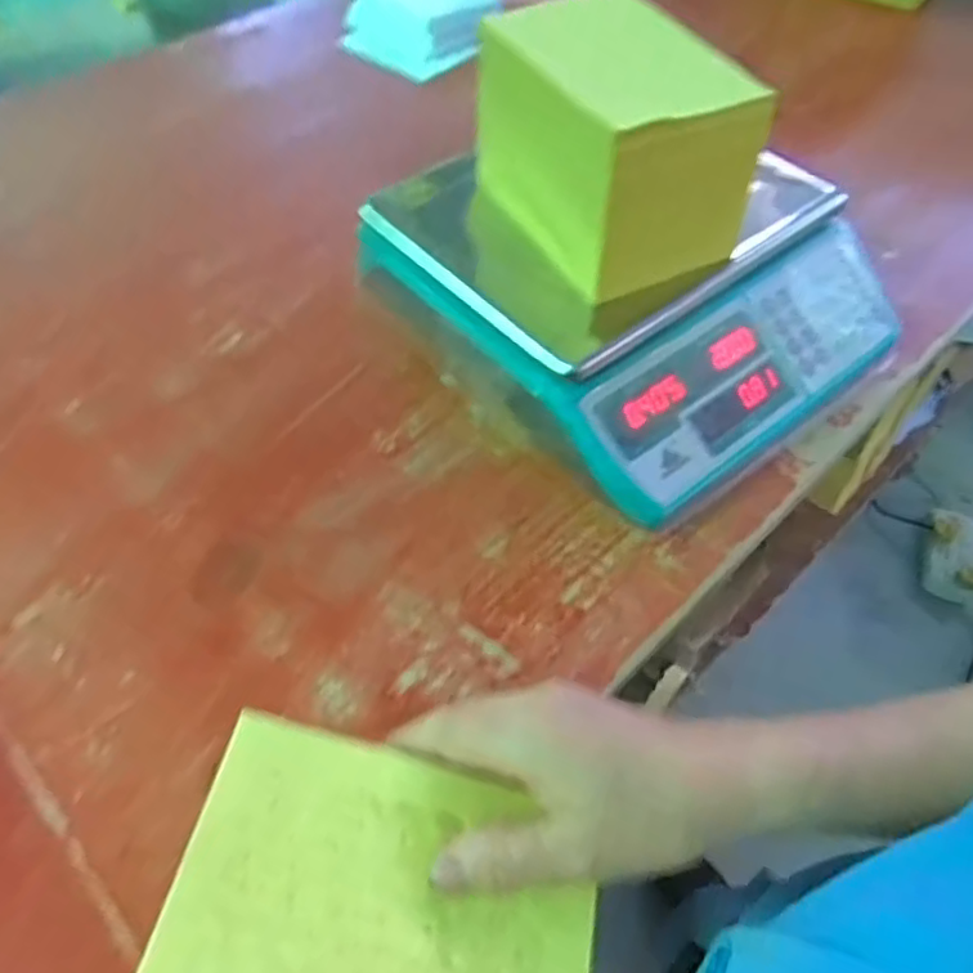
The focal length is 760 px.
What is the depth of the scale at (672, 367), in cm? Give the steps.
Edges: (361, 269), (874, 269)
Real size ≈ 39.5 cm
Size in the image = 874 - 361 = 513 px
Depth = focal length * real size / size in the image = 760 * 39.5 / 513 = 58.5 cm
